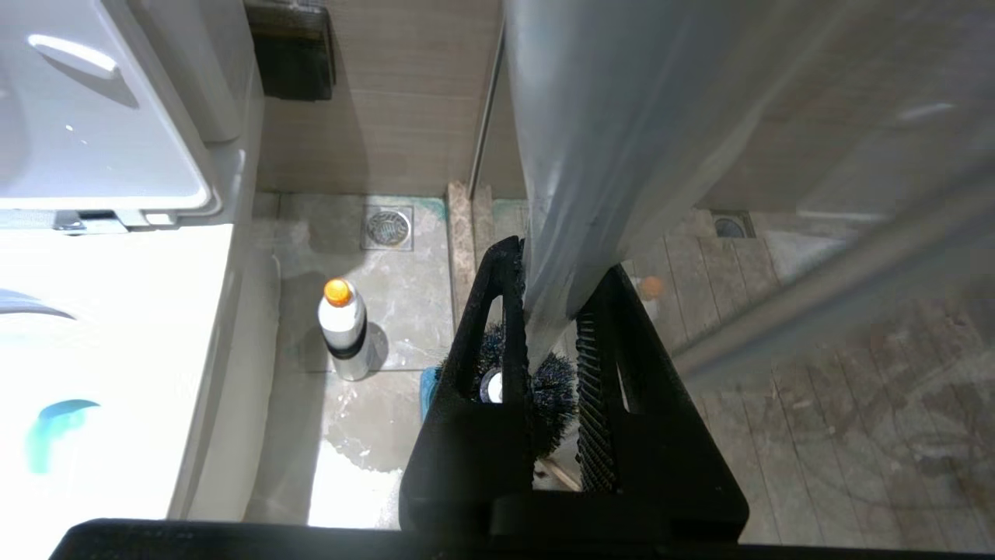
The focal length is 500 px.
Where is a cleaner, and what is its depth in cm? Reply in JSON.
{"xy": [340, 308], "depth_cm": 64.5}
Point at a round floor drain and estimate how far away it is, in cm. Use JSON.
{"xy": [389, 228], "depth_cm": 99.5}
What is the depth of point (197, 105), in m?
0.429
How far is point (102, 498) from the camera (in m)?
0.522
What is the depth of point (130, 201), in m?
0.435
